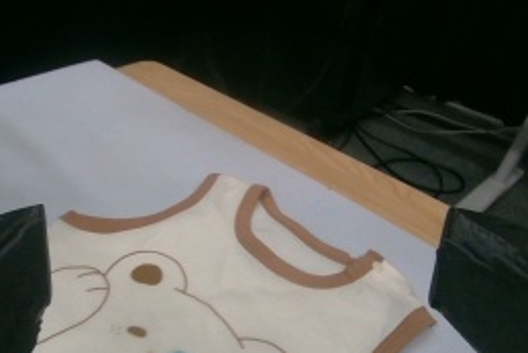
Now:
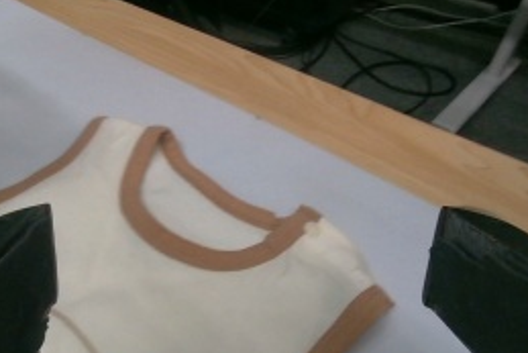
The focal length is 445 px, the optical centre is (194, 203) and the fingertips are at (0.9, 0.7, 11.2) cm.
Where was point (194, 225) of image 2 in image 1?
[292, 255]
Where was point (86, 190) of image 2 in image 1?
[211, 223]
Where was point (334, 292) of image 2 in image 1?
[395, 308]
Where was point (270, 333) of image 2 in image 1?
[351, 330]
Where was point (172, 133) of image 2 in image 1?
[269, 191]
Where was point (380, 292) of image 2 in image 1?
[426, 312]
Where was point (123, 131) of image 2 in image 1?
[234, 185]
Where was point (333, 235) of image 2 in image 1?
[392, 272]
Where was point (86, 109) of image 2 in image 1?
[200, 166]
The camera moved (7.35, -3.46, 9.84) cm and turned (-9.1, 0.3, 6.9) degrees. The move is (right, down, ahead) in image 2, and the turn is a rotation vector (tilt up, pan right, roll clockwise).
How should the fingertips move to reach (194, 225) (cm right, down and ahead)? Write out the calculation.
In image 1: (292, 255)
Lens distortion: small
Corrected for the turn = (292, 255) rotated by (9.1, -0.3, -6.9) degrees = (290, 172)
Parallax in x = 290 − 194 = 96 px
Pixels from centre = 290 − 194 = 96 px
Depth = (focal length × move right − pixels from centre × move ahead) ÷ parallax = (445 × 7.35 − 96 × 9.84) ÷ 96 = (3270.75 − 944.64) ÷ 96 = 2326.11 ÷ 96 = 24.2 cm
Right of the camera = (x − centre x) × depth ÷ focal length = (194 − 194) × 24.2 ÷ 445 = 0.0 cm
Down from the camera = (y − centre y) × depth ÷ focal length = (225 − 203) × 24.2 ÷ 445 = 1.2 cm
Offset = (right, down, depth) − fingertips = (0.0, 1.2, 24.2) − (0.9, 0.7, 11.2) = (-0.9, 0.5, 13.0) cm
Between the fingers? no
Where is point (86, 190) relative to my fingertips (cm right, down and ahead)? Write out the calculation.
In image 1: (211, 223)
Lens distortion: small
Corrected for the turn = (211, 223) rotated by (9.1, -0.3, -6.9) degrees = (207, 150)
Parallax in x = 207 − 86 = 121 px
Pixels from centre = 207 − 194 = 13 px
Depth = (focal length × move right − pixels from centre × move ahead) ÷ parallax = (445 × 7.35 − 13 × 9.84) ÷ 121 = (3270.75 − 127.92) ÷ 121 = 3142.83 ÷ 121 = 26.0 cm
Right of the camera = (x − centre x) × depth ÷ focal length = (86 − 194) × 26.0 ÷ 445 = -6.3 cm
Down from the camera = (y − centre y) × depth ÷ focal length = (190 − 203) × 26.0 ÷ 445 = -0.8 cm
Offset = (right, down, depth) − fingertips = (-6.3, -0.8, 26.0) − (0.9, 0.7, 11.2) = (-7.2, -1.5, 14.8) cm
Between the fingers? no
